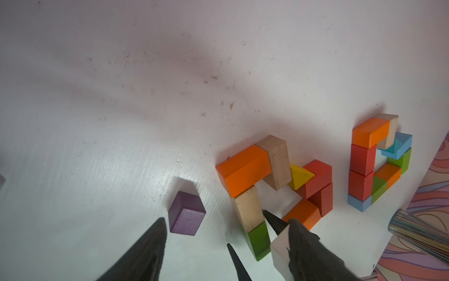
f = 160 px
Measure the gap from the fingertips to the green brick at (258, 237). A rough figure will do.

15 cm.

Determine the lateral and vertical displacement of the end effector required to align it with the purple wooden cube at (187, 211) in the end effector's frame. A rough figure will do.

4 cm to the left / 5 cm down.

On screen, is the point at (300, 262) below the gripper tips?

Yes.

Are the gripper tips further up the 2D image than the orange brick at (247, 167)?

No.

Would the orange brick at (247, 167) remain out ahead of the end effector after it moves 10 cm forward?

No.

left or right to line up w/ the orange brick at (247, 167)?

Right.

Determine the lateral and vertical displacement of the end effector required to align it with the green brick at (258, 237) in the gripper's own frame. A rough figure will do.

5 cm to the right / 13 cm down.

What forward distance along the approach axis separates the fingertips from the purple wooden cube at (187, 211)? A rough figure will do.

5 cm.

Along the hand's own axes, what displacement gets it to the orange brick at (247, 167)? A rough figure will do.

3 cm to the right / 2 cm down / 8 cm forward.

